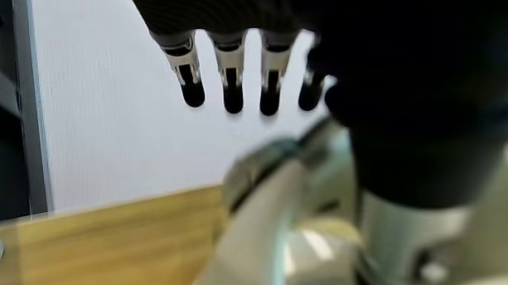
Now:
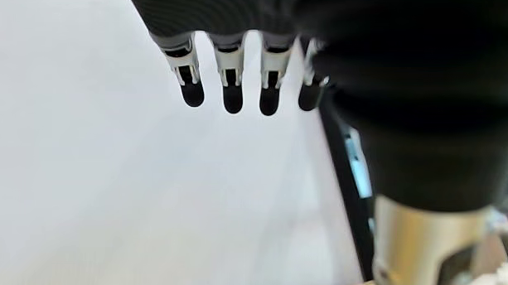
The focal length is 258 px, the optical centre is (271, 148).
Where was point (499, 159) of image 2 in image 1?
on the gripper
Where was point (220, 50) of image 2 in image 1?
on the gripper
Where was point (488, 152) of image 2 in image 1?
on the gripper
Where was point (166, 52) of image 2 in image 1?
on the gripper
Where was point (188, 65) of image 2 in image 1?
on the gripper
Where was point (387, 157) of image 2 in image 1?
on the gripper
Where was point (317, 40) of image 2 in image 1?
on the gripper
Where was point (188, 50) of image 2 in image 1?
on the gripper
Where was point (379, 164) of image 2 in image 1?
on the gripper
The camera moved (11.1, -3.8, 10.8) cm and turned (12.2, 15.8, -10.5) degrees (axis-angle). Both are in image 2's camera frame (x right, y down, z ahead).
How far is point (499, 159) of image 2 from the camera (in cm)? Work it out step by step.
Same point in image 1: it moves with the camera, so can't triangulate
Depth by eye ≈ 4.9 cm
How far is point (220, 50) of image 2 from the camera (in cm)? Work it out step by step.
Same point in image 1: it moves with the camera, so can't triangulate
Depth by eye ≈ 13.3 cm
